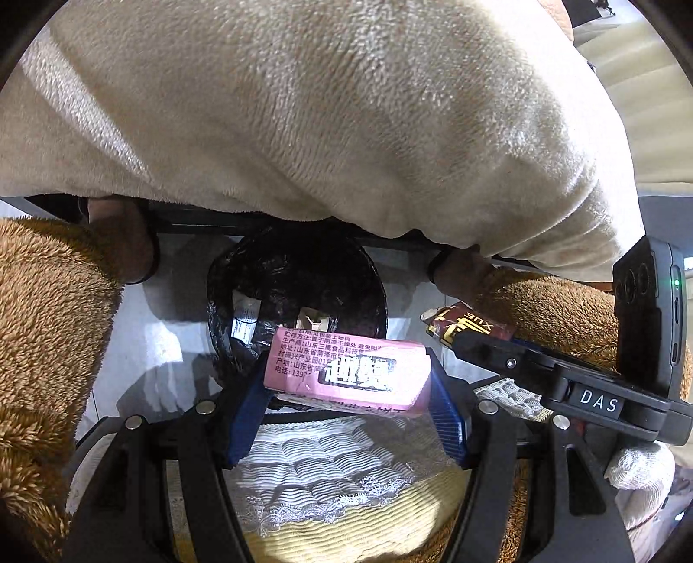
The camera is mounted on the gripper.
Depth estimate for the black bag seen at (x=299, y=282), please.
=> about 44.1 centimeters
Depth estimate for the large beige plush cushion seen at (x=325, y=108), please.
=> about 6.2 centimeters
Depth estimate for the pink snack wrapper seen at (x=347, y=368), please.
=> about 9.2 centimeters
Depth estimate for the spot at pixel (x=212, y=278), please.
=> about 27.8 centimeters
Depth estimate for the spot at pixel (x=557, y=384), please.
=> about 8.0 centimeters
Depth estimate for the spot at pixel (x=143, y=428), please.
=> about 5.4 centimeters
